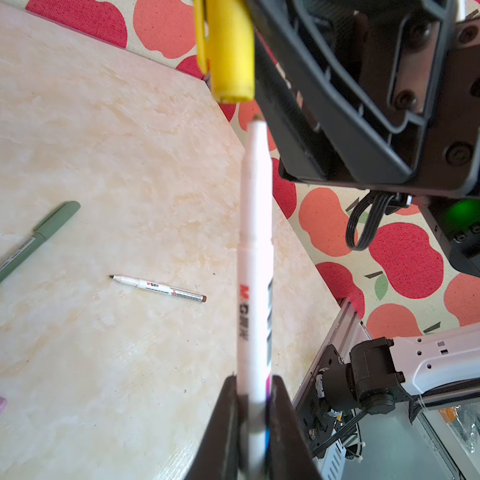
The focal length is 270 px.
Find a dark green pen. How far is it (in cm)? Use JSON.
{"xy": [62, 214], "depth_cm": 30.4}
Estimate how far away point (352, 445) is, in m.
0.464
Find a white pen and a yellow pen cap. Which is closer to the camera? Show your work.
White pen: pixel (136, 282), depth ≈ 33.0 cm
Yellow pen cap: pixel (227, 47), depth ≈ 6.5 cm
Compare the depths: 6.5 < 33.0
Answer: yellow pen cap
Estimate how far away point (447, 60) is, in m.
0.099
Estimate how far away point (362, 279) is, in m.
0.721
